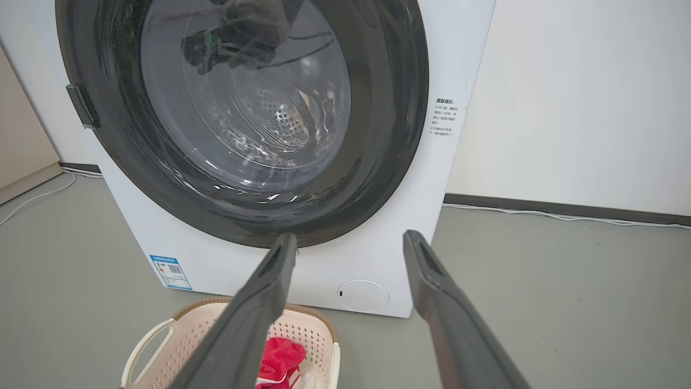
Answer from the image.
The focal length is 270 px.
From this vantage point, how far off is the surface at 269,238? Answer in a sentence. -> It's 45 centimetres away.
